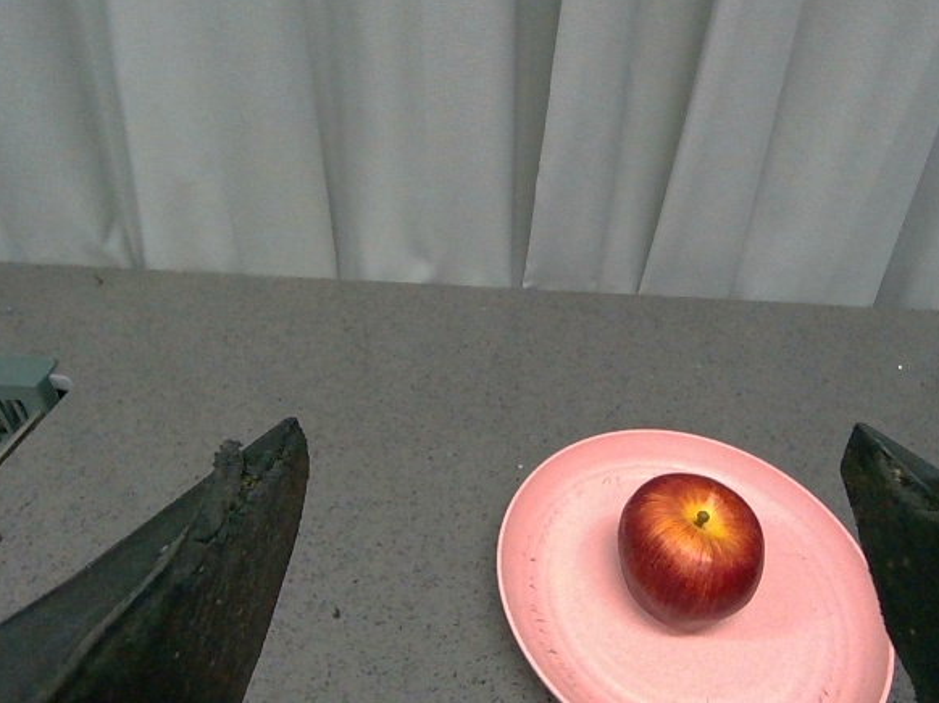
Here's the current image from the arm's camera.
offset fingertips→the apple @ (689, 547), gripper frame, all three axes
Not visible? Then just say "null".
84 mm to the right, 202 mm down, 154 mm forward
